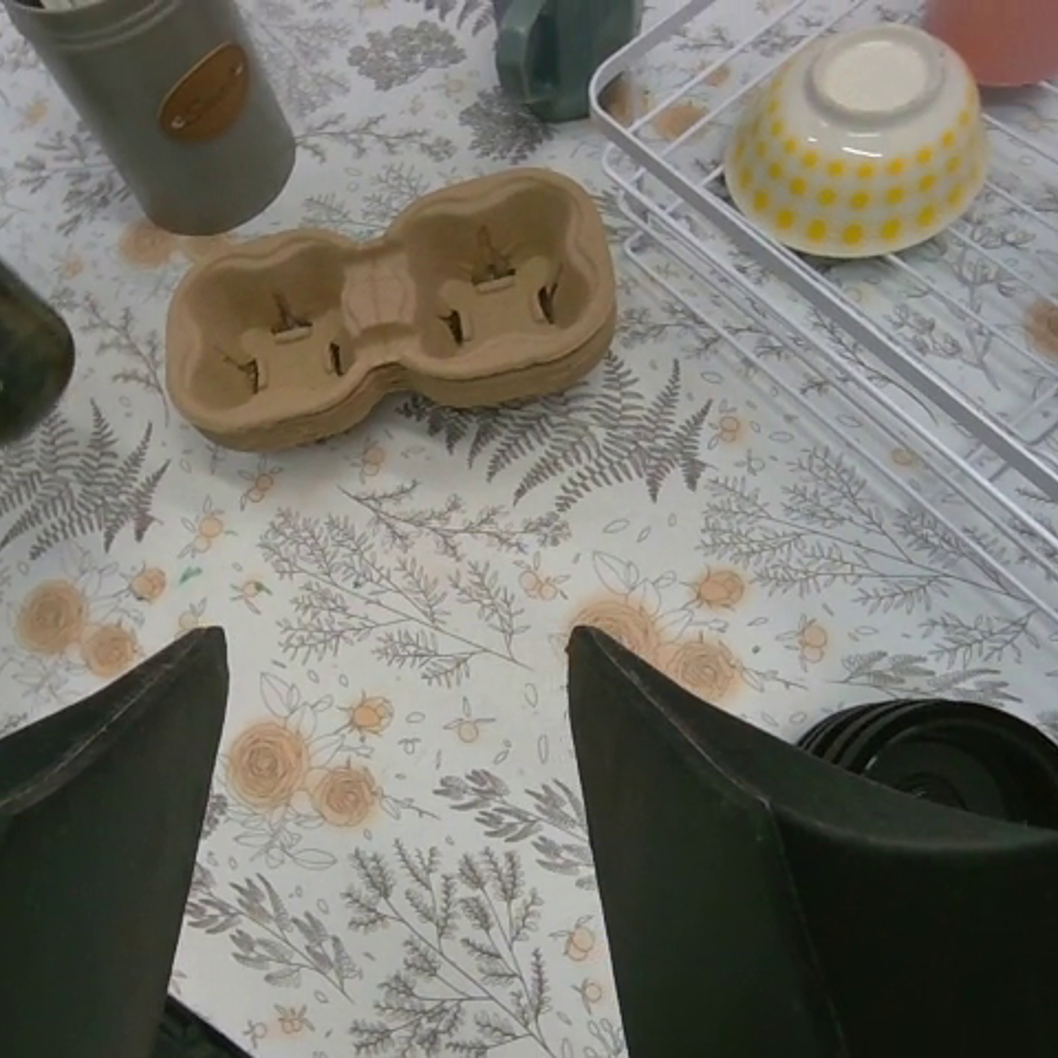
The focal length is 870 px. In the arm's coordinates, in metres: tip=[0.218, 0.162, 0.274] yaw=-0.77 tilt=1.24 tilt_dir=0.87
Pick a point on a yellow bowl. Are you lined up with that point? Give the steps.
Yellow bowl: at (858, 153)
Where the gripper would land, going straight down: (518, 785)
Gap right in the image ≈ 0.170 m
Gap up in the image ≈ 0.266 m
Image right, in the arm's axes = (cos(yaw), sin(yaw)) = (cos(-0.77), sin(-0.77)) = (0.718, -0.696)
Image up, in the arm's axes = (-sin(yaw), cos(yaw)) = (0.696, 0.718)
Move = gap right · image right + gap up · image up = 0.170 · (0.718, -0.696) + 0.266 · (0.696, 0.718) = (0.307, 0.073) m
New position = tip + move = (0.218, 0.162) + (0.307, 0.073) = (0.525, 0.235) m
Distance to move = √(0.307² + 0.073²) = 0.316 m
Lined up (within 0.02 m)? 0.316 ≥ 0.02, so no
